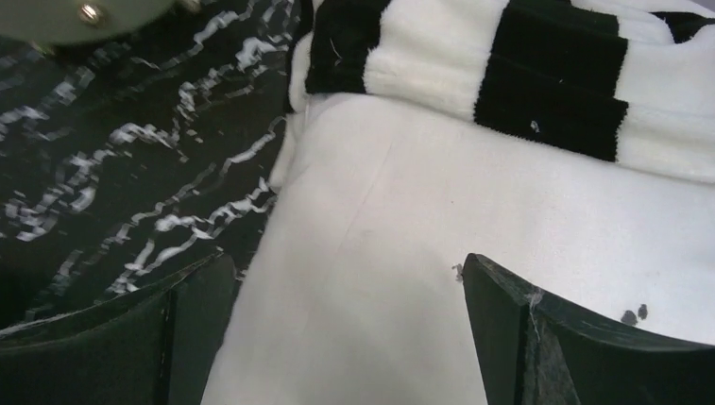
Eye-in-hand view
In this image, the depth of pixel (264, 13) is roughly 17.4 inches.
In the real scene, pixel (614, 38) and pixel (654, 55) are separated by 0.8 inches, point to point.
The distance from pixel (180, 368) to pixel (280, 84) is 13.9 inches.
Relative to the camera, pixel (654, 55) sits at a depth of 7.8 inches.
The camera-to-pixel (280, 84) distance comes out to 16.4 inches.
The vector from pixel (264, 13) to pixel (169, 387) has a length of 16.8 inches.
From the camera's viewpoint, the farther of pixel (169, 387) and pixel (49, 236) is pixel (49, 236).
